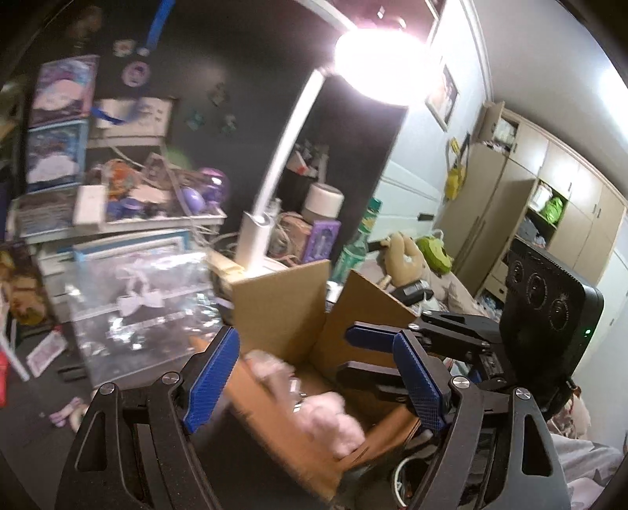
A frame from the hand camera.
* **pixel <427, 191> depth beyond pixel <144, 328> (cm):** 108.8
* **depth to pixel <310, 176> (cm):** 60.7
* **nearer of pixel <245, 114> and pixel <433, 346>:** pixel <433, 346>
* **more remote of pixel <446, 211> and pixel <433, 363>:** pixel <446, 211>
